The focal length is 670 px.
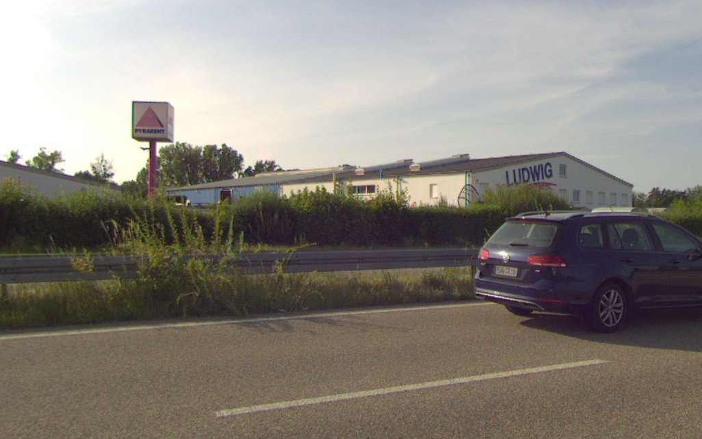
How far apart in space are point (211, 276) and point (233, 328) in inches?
78.0

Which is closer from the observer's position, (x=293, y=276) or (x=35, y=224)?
(x=293, y=276)

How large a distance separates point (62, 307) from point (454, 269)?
502 cm

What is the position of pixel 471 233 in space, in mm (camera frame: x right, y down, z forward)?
(1374, 153, 7626)

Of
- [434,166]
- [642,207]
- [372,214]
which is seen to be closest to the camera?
[372,214]

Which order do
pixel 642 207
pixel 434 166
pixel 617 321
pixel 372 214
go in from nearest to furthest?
pixel 617 321, pixel 372 214, pixel 642 207, pixel 434 166

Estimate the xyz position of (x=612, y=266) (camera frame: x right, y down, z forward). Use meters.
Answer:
(3.27, 0.57, 8.33)

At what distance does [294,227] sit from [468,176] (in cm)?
3173

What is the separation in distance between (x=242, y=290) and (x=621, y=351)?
5215mm

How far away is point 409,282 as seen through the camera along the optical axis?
789cm

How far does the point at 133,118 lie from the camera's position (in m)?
38.8

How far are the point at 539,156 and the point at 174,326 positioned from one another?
207 feet

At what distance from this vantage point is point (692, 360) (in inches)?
262

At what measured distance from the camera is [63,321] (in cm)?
826

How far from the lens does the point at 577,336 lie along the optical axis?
7831 millimetres

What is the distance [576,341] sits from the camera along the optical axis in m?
7.61

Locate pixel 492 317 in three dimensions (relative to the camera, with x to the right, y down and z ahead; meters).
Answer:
(1.59, 1.05, 7.53)

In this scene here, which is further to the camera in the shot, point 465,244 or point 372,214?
point 372,214

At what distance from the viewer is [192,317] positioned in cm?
860

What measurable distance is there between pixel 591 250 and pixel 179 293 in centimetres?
538

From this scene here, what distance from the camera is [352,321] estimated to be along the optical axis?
8415mm

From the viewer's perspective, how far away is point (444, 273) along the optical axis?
24.4 ft

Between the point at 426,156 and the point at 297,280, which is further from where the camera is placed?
the point at 426,156
